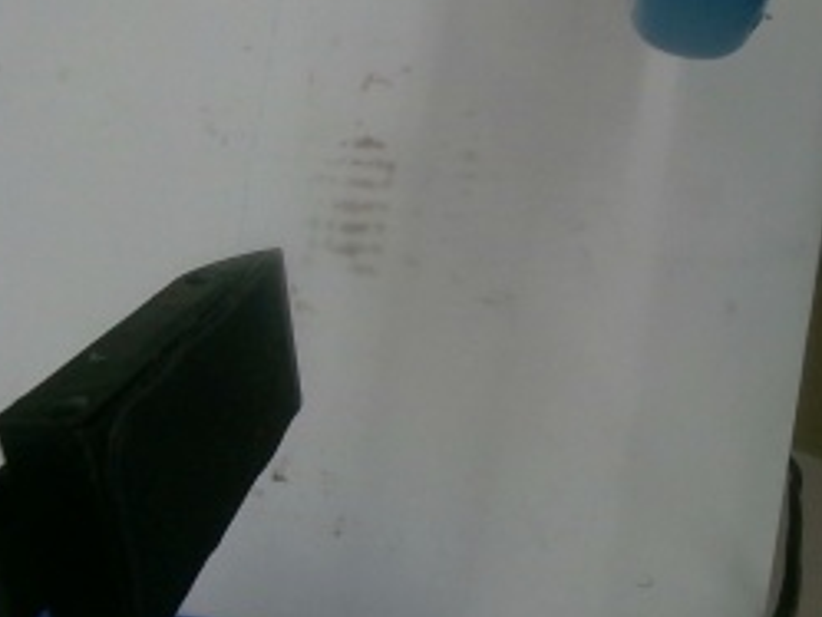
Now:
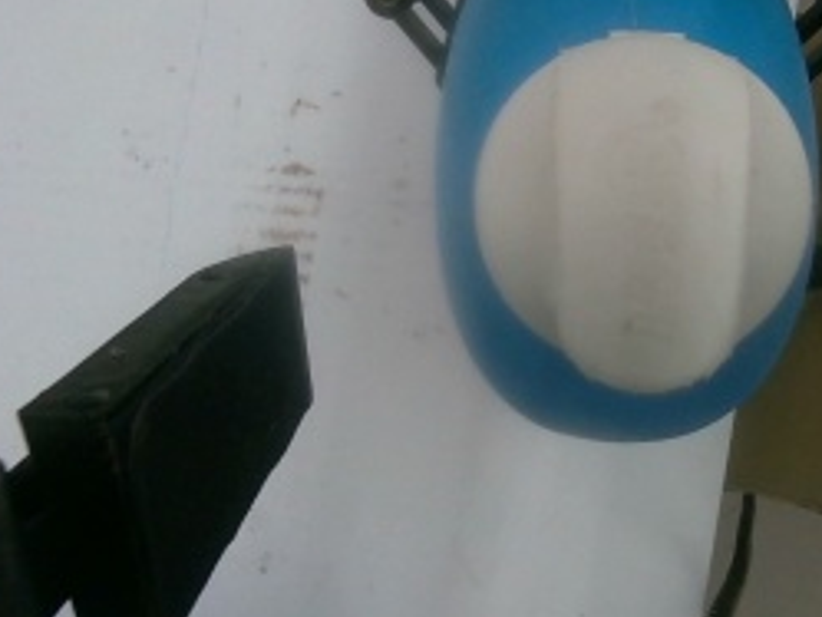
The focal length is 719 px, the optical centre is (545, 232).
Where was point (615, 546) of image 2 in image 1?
[683, 512]
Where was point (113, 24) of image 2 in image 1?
[193, 5]
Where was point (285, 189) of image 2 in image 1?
[357, 162]
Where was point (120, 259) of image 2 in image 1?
[199, 231]
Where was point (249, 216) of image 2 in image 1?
[322, 188]
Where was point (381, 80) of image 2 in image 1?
[450, 56]
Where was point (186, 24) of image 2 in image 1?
[262, 4]
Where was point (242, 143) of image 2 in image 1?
[316, 118]
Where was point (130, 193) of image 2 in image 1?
[208, 167]
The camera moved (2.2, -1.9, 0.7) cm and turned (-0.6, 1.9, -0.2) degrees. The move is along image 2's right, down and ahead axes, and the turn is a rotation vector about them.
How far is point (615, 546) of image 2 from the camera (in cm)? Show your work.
Match in image 1: (683, 512)
Lens distortion: small
Without the rotation = (683, 512) rotated by (0.6, -1.9, 0.2) degrees = (657, 502)
Parallax in y = 502 − 546 = -44 px
Pixels from centre = 502 − 232 = 270 px
Depth = (focal length × move down − pixels from centre × move ahead) ÷ parallax = (719 × (-1.9) − 270 × 0.7) ÷ (-44) = (-1366.1 − 189) ÷ (-44) = -1555.1 ÷ (-44) = 35.3 cm
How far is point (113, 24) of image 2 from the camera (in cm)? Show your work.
Match in image 1: (193, 5)
Lens distortion: small
Without the rotation = (193, 5) rotated by (0.6, -1.9, 0.2) degrees = (163, -9)
Parallax in x = 163 − 113 = 50 px
Pixels from centre = 163 − 545 = -382 px
Depth = (focal length × move right − pixels from centre × move ahead) ÷ parallax = (719 × 2.2 − (-382) × 0.7) ÷ 50 = (1581.8 − (-267.4)) ÷ 50 = 1849.2 ÷ 50 = 37.0 cm
